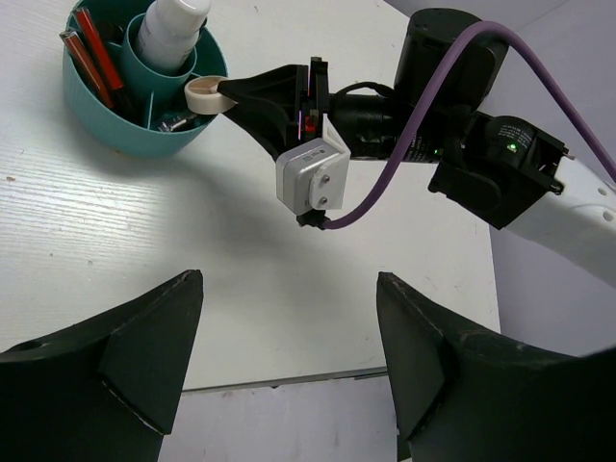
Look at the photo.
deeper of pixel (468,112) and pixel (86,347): Pixel (468,112).
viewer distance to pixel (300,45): 59.6cm.
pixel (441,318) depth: 9.4cm.
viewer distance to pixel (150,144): 37.3cm.
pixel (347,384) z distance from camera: 53.1cm.
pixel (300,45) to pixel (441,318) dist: 59.7cm.
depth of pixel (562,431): 4.7cm.
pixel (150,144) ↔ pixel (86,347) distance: 33.8cm.
